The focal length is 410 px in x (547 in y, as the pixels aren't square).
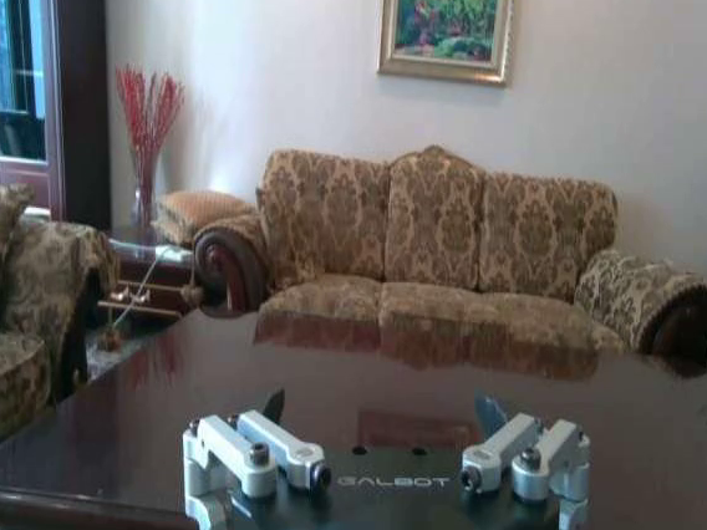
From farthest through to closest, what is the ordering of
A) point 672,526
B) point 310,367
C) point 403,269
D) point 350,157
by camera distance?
point 350,157 > point 403,269 > point 310,367 > point 672,526

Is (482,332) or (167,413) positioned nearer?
(167,413)

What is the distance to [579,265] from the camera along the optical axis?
2.245 m

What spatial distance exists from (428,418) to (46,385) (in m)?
1.151

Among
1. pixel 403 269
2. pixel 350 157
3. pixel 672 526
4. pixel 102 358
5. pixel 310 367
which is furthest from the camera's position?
pixel 350 157

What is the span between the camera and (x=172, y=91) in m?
2.666

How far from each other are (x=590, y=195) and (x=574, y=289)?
0.408m

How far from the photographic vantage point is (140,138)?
2.541 m

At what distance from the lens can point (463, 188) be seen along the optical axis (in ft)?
7.663

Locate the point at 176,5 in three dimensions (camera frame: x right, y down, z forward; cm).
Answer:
(-115.1, -126.6, 264.6)

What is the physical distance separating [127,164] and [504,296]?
2.529m

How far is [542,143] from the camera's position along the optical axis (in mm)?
2541

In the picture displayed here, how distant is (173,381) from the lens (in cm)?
93.1

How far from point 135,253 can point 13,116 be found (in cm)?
113.8

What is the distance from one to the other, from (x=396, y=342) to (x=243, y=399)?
56.0cm

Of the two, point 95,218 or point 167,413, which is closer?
point 167,413

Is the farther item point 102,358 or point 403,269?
point 403,269

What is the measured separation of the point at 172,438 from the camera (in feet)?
2.425

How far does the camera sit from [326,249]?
2.358 metres

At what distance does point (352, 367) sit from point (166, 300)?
4.188 ft

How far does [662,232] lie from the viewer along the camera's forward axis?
2.521 m

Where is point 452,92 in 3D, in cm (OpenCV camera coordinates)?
(63.1, -82.2, 256.1)

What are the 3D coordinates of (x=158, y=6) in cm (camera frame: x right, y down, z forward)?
(-126.9, -126.5, 265.7)
